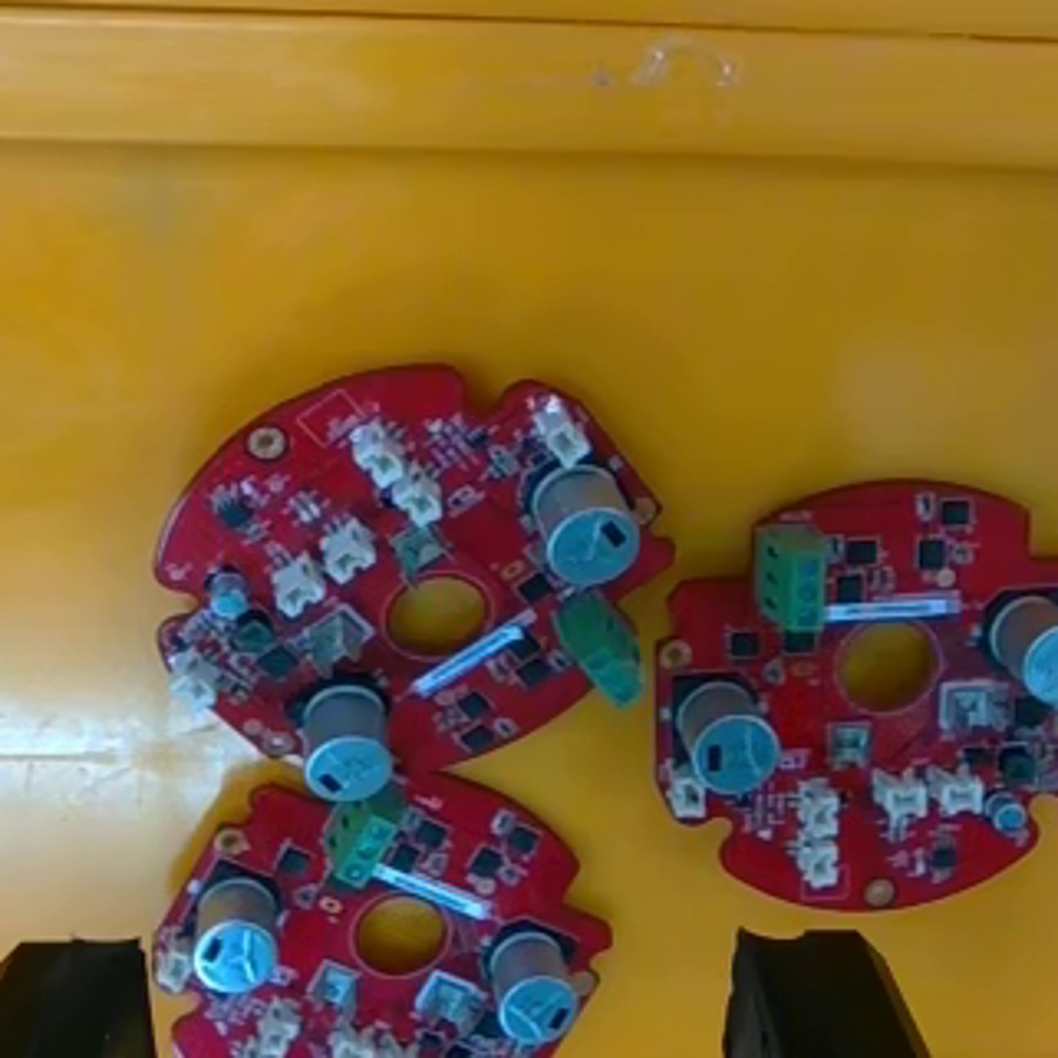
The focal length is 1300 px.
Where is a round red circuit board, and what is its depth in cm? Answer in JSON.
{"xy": [314, 535], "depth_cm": 22.9}
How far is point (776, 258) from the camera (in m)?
0.23
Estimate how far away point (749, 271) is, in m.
0.23
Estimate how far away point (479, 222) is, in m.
0.22
